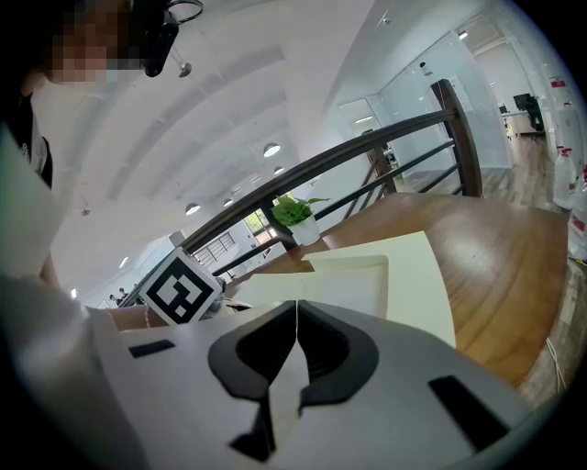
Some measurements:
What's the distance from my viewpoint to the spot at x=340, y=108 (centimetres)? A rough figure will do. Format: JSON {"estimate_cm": 249}
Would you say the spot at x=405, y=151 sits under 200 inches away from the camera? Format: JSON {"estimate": true}
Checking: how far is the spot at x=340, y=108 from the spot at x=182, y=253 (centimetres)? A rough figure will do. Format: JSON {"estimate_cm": 394}
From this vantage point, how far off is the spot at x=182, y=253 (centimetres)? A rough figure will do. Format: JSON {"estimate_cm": 12}
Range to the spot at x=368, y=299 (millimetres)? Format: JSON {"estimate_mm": 187}
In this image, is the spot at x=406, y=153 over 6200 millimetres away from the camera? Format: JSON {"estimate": false}
